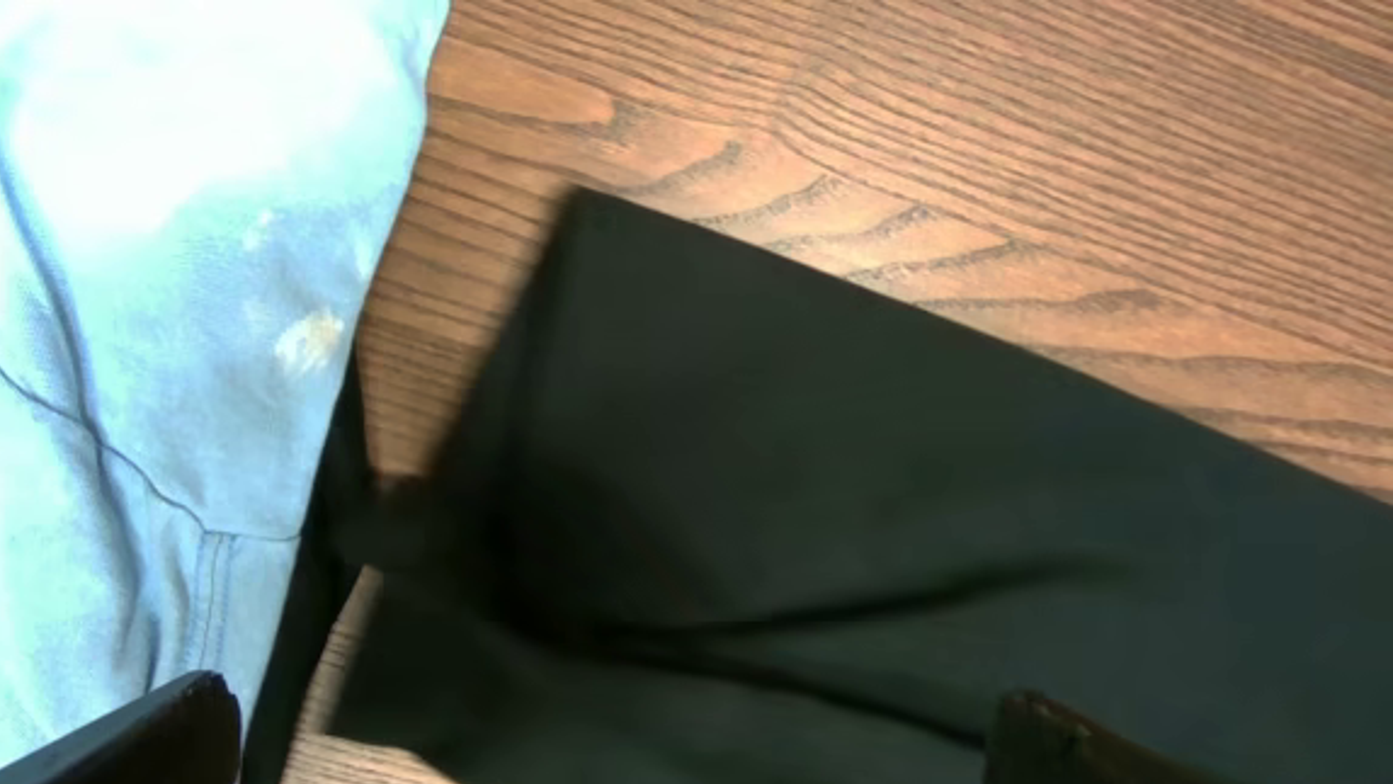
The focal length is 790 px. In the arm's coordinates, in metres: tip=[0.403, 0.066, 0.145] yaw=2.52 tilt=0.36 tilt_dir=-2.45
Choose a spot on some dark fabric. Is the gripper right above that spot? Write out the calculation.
Dark fabric: at (802, 523)
Spot straight below the gripper: (569, 492)
Error right in the image ~ 0.076 m
Error up in the image ~ -0.010 m
Image right, in the arm's axes = (cos(yaw), sin(yaw)) = (cos(2.52), sin(2.52)) = (-0.813, 0.582)
Image up, in the arm's axes = (-sin(yaw), cos(yaw)) = (-0.582, -0.813)
Move = error right * image right + error up * image up = 0.076 * (-0.813, 0.582) + (-0.010) * (-0.582, -0.813) = (-0.056, 0.052) m
Target = tip + move = (0.403, 0.066) + (-0.056, 0.052) = (0.347, 0.118) m
Distance to move = sqrt((-0.056)**2 + 0.052**2) = 0.076 m
Lined up (within 0.02 m)? 0.076 >= 0.02, so no
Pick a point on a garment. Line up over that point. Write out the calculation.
Garment: at (127, 161)
Spot straight below the gripper: (569, 492)
Error right in the image ~ -0.111 m
Error up in the image ~ 0.089 m
Image right, in the arm's axes = (cos(yaw), sin(yaw)) = (cos(2.52), sin(2.52)) = (-0.813, 0.582)
Image up, in the arm's axes = (-sin(yaw), cos(yaw)) = (-0.582, -0.813)
Move = error right * image right + error up * image up = -0.111 * (-0.813, 0.582) + 0.089 * (-0.582, -0.813) = (0.038, -0.137) m
Target = tip + move = (0.403, 0.066) + (0.038, -0.137) = (0.441, -0.071) m
Distance to move = sqrt(0.038**2 + (-0.137)**2) = 0.142 m
Already lined up (within 0.02 m)? 0.142 >= 0.02, so no
